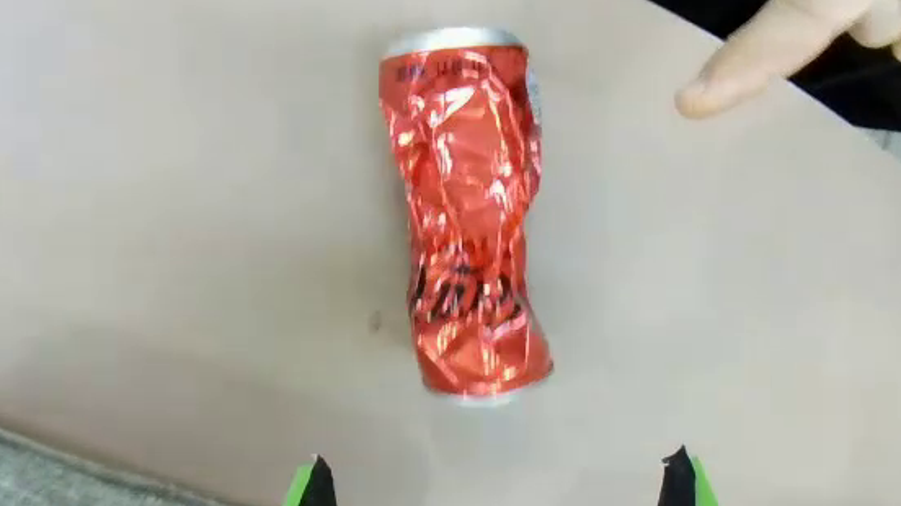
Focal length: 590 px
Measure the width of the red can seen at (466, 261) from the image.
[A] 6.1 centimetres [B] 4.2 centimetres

[B]

